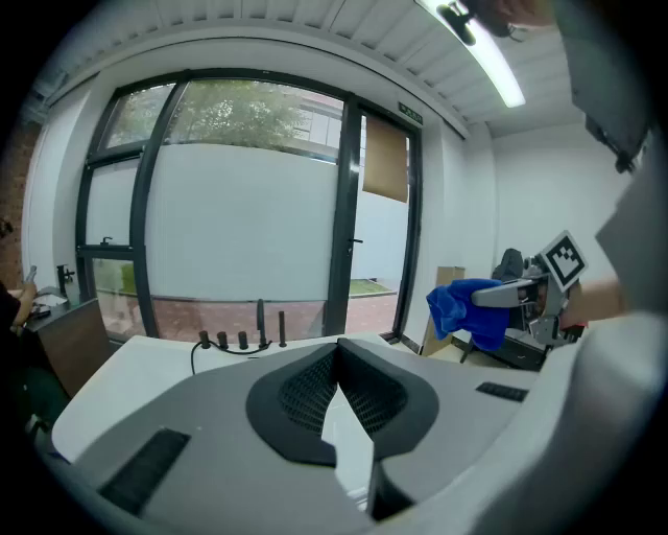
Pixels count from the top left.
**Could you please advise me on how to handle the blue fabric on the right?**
Pinch a fold of it gently and lift slowly, as it is soft and may snag or drag.

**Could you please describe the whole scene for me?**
The view is a wide, rounded one of a bright room with white walls, large dark-framed windows and a glazed door leading outside. A pale table stands in front of the windows, and the dark jaws of a gripper reach in from the bottom. On the right, a hand holds another gripper device with a black-and-white square marker, and there is some blue fabric at its jaws.

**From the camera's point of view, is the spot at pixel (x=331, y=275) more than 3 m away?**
Nope

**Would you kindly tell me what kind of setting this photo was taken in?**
It was taken indoors, in a white-walled room that looks like an office or workspace.

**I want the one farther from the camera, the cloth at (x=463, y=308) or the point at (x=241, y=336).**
The point at (x=241, y=336)

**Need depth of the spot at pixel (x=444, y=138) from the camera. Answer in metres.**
1.192 m

